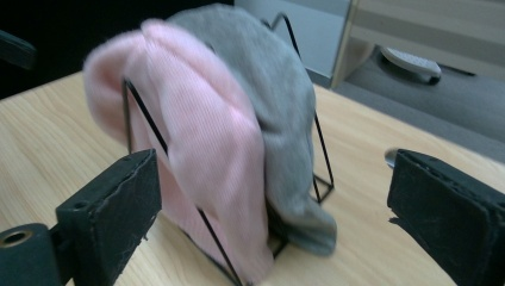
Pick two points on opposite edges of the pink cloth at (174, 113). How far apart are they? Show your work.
Actual span ≈ 18.3 cm
Edge pixels: (117, 36), (267, 237)
Apparent span = √((267 − 117)² + (237 − 36)²) = 251 px
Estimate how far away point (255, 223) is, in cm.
19.5
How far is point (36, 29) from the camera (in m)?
1.108
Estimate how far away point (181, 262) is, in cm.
25.0
